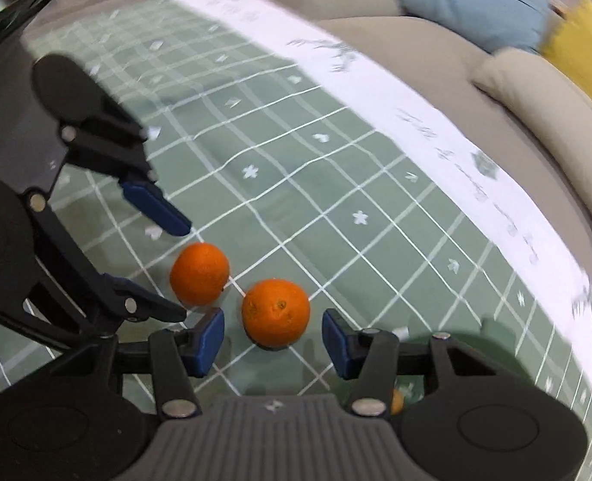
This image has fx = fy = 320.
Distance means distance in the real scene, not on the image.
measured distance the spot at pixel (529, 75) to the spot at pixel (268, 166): 569 millimetres
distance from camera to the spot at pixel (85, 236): 222 millimetres
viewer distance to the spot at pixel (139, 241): 232 millimetres
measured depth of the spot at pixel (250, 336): 218 millimetres
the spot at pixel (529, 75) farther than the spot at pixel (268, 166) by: 151 millimetres
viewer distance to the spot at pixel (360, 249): 272 millimetres
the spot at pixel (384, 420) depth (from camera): 53 millimetres
